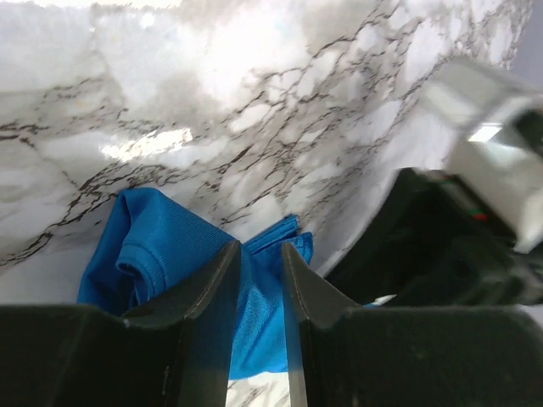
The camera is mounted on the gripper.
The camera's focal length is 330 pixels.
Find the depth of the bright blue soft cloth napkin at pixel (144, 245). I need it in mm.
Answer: 108 millimetres
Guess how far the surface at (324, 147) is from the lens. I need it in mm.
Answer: 195 millimetres
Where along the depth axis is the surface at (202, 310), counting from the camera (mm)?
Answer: 76 millimetres
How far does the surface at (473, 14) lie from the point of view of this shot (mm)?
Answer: 304 millimetres
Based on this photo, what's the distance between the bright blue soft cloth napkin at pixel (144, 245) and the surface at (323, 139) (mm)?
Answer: 121 millimetres
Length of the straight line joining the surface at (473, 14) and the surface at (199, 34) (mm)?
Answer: 308 millimetres
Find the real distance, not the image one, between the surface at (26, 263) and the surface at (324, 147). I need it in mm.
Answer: 151 millimetres
